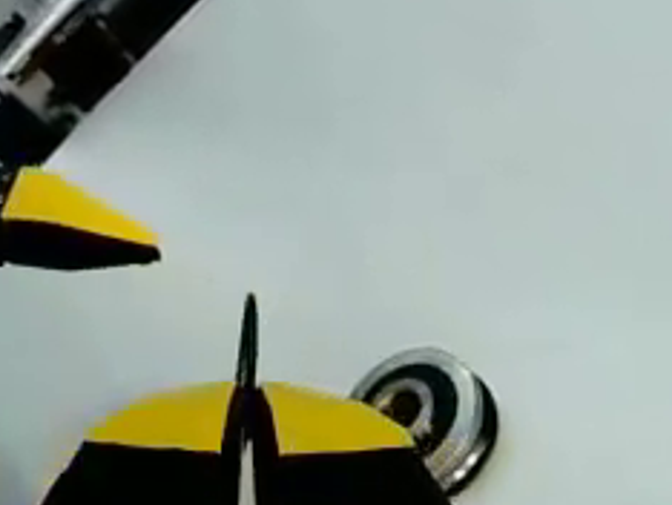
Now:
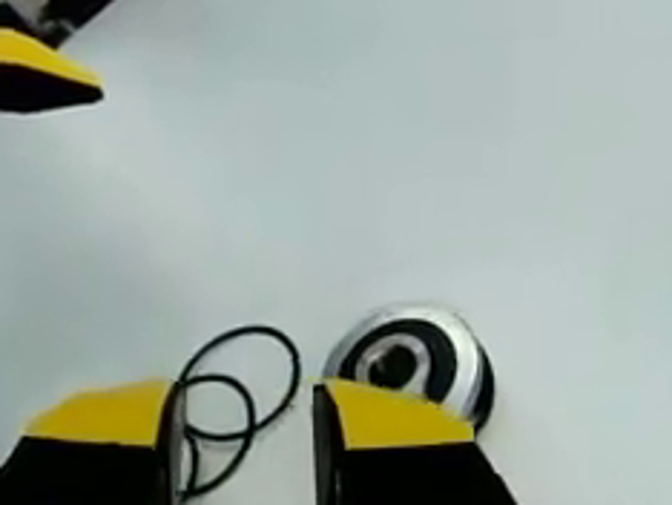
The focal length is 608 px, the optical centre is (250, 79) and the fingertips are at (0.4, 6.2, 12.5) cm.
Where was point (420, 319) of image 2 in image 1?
[422, 363]
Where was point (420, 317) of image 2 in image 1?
[422, 361]
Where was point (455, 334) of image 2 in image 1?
[453, 373]
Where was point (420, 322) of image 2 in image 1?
[422, 366]
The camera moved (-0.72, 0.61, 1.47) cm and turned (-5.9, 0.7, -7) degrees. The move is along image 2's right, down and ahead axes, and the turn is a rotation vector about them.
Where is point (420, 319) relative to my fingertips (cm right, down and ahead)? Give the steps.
In image 1: (422, 363)
Lens distortion: large, but it mostly cancels out here
With the camera's turn undone = (422, 363) rotated by (5.9, -0.7, 7) degrees = (376, 307)
Parallax in x = 376 - 420 = -44 px
Pixels from centre = 376 - 250 = 126 px
Depth = (focal length * move right - pixels from centre * move ahead) / parallax = (608 * (-0.72) - 126 * 1.47) / (-44) = (-437.76 - 185.22) / (-44) = -622.98 / (-44) = 14.2 cm
Right of the camera ≈ 4.3 cm
Down from the camera ≈ 6.1 cm
From the fingertips = (right, down, depth) - fingertips = (4.3, 6.1, 14.2) - (0.4, 6.2, 12.5) = (3.9, -0.1, 1.7) cm
Would the fingertips close on that exact spot? no
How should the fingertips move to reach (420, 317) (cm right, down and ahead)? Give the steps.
In image 1: (422, 361)
Lens distortion: large, but it mostly cancels out here
With the camera's turn undone = (422, 361) rotated by (5.9, -0.7, 7) degrees = (377, 305)
Parallax in x = 377 - 420 = -43 px
Pixels from centre = 377 - 250 = 127 px
Depth = (focal length * move right - pixels from centre * move ahead) / parallax = (608 * (-0.72) - 127 * 1.47) / (-43) = (-437.76 - 186.69) / (-43) = -624.45 / (-43) = 14.5 cm
Right of the camera ≈ 4.4 cm
Down from the camera ≈ 6.2 cm
From the fingertips = (right, down, depth) - fingertips = (4.4, 6.2, 14.5) - (0.4, 6.2, 12.5) = (4.0, 0.0, 2.0) cm
Would the fingertips close on that exact spot? no
